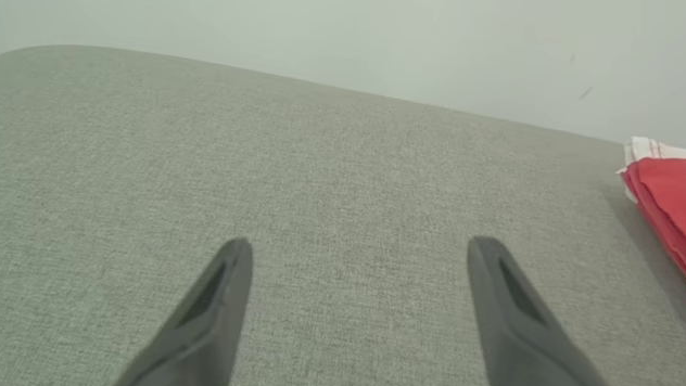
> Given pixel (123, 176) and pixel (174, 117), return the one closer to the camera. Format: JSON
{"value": "pixel (123, 176)"}
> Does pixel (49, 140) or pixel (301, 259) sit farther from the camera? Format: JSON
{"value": "pixel (49, 140)"}
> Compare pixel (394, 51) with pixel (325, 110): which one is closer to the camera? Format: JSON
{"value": "pixel (325, 110)"}
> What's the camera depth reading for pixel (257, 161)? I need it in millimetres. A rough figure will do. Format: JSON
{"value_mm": 335}
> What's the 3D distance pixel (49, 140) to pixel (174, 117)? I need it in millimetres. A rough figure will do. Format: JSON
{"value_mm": 81}
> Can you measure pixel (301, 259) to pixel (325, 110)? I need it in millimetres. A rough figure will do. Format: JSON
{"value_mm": 193}
